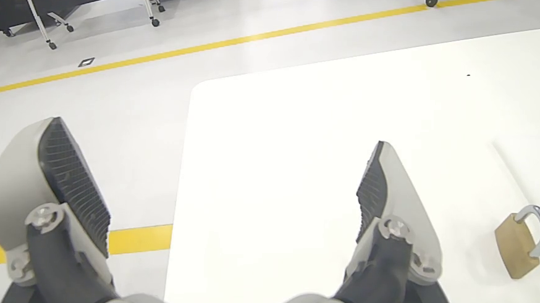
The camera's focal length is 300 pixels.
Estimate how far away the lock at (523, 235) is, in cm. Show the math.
Real size ≈ 4.3 cm
Edge pixels: (512, 213), (538, 264)
Size in pixels = sqrt((538 - 512)^2 + (264 - 213)^2) = 57 px
Distance from the camera = focal length * real size / size in pixels = 300 * 4.3 / 57 = 22.6 cm
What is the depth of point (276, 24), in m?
2.00
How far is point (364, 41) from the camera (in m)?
1.66
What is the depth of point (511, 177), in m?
0.29
